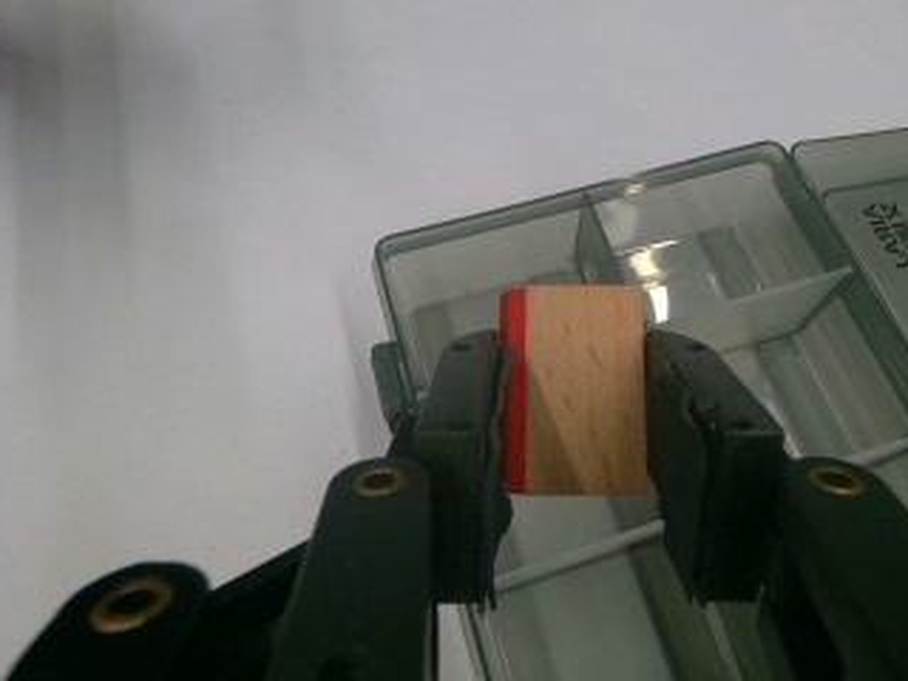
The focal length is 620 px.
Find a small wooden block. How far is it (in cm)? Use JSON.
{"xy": [580, 390], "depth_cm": 9.1}
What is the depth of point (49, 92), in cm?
25.3
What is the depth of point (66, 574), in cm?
17.9
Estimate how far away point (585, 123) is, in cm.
24.8
